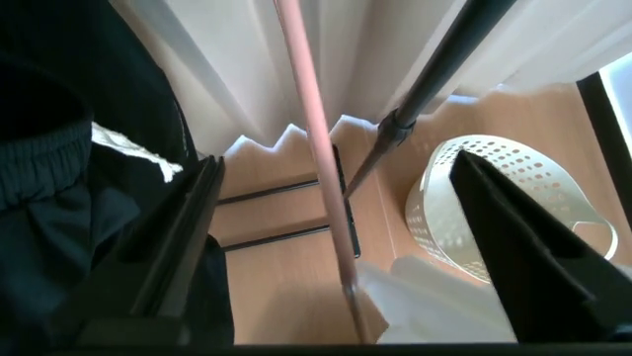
How far does the camera sit from the spot at pixel x=306, y=249, in cm? Round it. Use a full sentence.
=> Measured from the camera, the spot at pixel x=306, y=249 is 114 cm away.
How far does the camera sit from the spot at pixel x=346, y=113, in cm? Round it. Use a full sentence.
=> Measured from the camera, the spot at pixel x=346, y=113 is 119 cm away.
How far does the camera sit from the spot at pixel x=504, y=103, in cm? Round it. Use a full sentence.
=> Measured from the camera, the spot at pixel x=504, y=103 is 124 cm away.
How far does the camera sit from the spot at pixel x=107, y=158, in cm? Round it. Use a full sentence.
=> Measured from the camera, the spot at pixel x=107, y=158 is 27 cm away.
How far does the camera sit from the spot at pixel x=511, y=147, in cm? Round it. Use a full sentence.
=> Measured from the camera, the spot at pixel x=511, y=147 is 91 cm away.
How far does the camera sit from the spot at pixel x=291, y=324, in cm? Round it. Use a full sentence.
=> Measured from the camera, the spot at pixel x=291, y=324 is 109 cm away.
